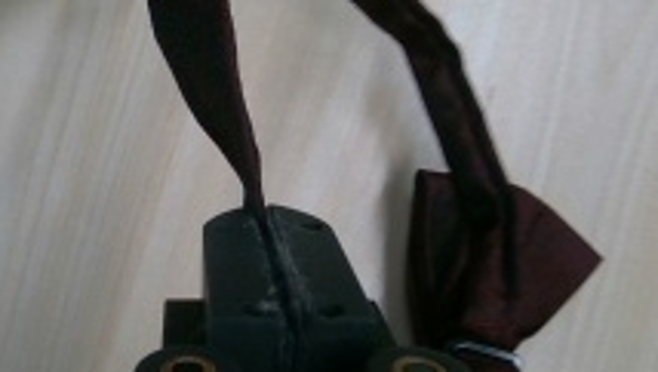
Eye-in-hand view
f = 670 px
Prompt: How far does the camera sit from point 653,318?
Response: From the lens, point 653,318 is about 0.219 m away.

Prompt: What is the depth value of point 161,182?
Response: From the look of it, point 161,182 is 0.185 m from the camera.

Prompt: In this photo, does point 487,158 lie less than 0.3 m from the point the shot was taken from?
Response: Yes

